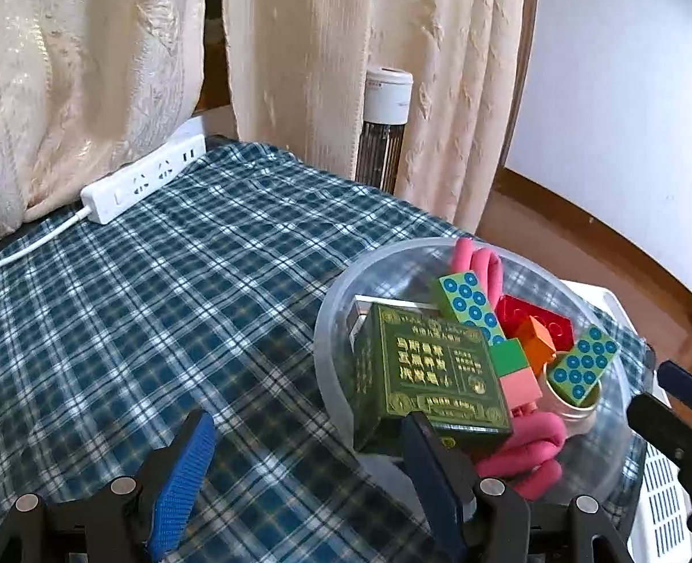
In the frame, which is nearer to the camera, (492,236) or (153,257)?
(153,257)

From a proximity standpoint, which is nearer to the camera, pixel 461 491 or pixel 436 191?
pixel 461 491

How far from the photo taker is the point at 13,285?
0.785ft

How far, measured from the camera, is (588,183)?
1943 mm

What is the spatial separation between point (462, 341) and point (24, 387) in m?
0.29

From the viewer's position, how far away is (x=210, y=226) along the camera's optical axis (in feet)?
1.05

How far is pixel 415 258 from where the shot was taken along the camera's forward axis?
10.68 inches

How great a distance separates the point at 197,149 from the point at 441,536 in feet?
1.59

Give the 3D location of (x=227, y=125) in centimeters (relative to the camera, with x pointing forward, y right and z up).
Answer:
(52.5, -18.8, 26.4)

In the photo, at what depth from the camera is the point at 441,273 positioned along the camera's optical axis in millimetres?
284

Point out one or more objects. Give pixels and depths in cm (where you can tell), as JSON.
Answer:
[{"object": "clear plastic bowl", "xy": [333, 307]}, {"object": "white power strip", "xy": [144, 184], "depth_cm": 35.9}]

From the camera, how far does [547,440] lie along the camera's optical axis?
16.7cm

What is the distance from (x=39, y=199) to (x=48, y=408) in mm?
294

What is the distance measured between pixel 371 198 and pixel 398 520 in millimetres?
314

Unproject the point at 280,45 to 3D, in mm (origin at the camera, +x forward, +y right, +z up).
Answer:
(457, -88, 374)

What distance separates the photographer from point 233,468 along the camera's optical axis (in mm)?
158

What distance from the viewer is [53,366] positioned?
0.605 feet

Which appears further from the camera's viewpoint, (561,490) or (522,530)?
(561,490)
